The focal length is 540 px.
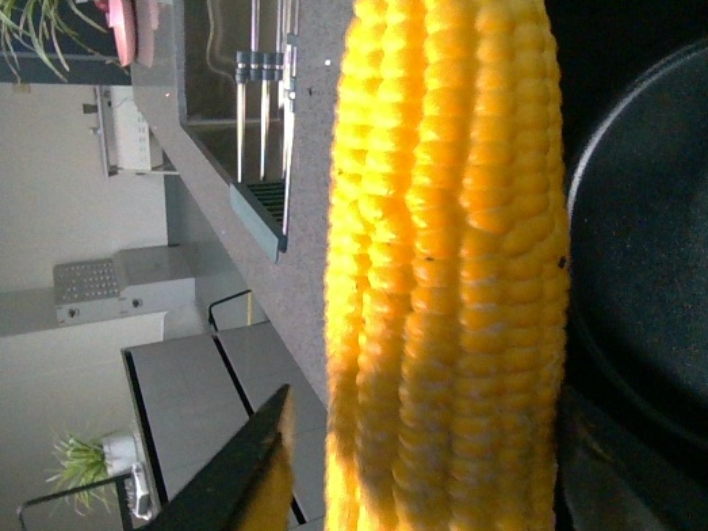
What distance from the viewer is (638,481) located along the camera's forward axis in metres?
0.07

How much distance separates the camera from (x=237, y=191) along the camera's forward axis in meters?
0.73

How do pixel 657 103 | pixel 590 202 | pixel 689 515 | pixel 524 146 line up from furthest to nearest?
pixel 590 202 > pixel 657 103 > pixel 524 146 > pixel 689 515

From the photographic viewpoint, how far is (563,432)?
0.10 metres

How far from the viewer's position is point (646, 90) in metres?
0.18

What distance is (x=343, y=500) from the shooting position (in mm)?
99

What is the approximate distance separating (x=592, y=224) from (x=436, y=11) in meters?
0.15

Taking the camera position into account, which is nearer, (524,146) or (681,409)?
(524,146)

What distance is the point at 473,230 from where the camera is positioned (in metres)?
0.09

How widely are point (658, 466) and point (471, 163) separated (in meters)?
0.05

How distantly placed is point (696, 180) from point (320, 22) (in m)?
0.36

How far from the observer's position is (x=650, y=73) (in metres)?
0.18

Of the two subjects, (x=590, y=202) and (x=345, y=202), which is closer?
(x=345, y=202)

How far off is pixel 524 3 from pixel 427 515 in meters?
0.09

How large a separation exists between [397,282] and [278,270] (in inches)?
21.35

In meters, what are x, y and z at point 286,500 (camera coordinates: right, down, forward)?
(-0.011, 0.040, 0.090)

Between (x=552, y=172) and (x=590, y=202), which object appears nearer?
(x=552, y=172)

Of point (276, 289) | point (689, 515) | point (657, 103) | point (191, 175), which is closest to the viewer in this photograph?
point (689, 515)

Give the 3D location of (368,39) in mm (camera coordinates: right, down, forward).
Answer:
(3, -40, 97)

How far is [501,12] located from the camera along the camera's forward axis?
0.09 metres

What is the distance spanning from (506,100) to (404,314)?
3.9 centimetres

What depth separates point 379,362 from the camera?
0.09 metres

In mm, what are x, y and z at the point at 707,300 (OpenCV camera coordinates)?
(125, 12, 185)
